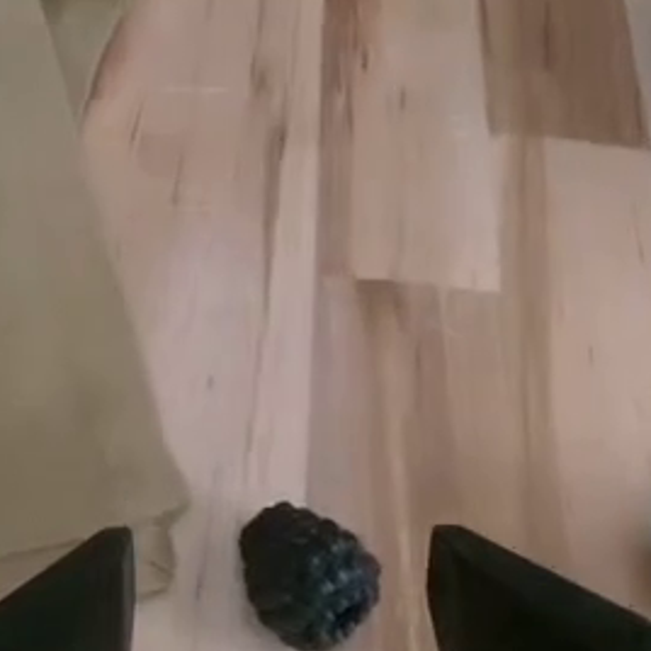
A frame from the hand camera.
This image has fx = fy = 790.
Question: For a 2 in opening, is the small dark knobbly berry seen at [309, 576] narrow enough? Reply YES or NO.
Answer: YES.

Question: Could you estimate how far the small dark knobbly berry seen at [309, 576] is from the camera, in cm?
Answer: 13.4 cm.

